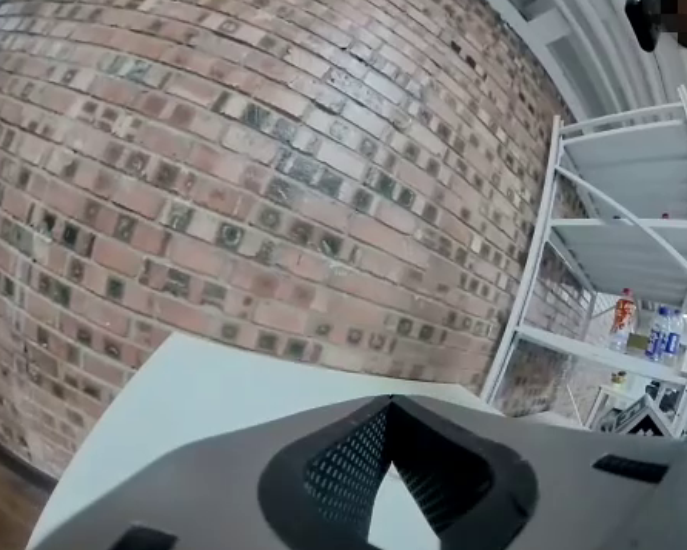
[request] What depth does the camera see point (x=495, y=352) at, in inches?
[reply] Looks like 28.7 in.
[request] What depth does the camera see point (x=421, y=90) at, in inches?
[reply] Looks like 20.6 in.
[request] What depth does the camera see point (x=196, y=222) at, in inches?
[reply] Looks like 16.9 in.
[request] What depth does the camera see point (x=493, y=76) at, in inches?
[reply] Looks like 23.2 in.
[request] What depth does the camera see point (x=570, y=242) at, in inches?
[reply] Looks like 26.7 in.
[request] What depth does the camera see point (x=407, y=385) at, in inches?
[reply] Looks like 22.3 in.
